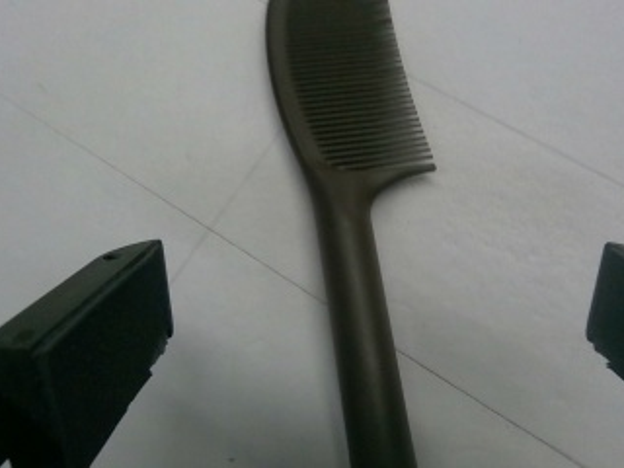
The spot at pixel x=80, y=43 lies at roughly 183 millimetres from the camera.
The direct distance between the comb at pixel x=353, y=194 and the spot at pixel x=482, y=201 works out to 47 millimetres.
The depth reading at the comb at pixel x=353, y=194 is 148 millimetres.
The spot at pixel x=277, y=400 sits 141 millimetres from the camera.
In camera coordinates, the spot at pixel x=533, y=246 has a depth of 145 millimetres.
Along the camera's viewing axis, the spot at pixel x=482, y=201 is 150 millimetres out.
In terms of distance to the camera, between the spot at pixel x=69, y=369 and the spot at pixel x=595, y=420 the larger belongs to the spot at pixel x=595, y=420.
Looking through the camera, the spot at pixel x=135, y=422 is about 144 millimetres away.
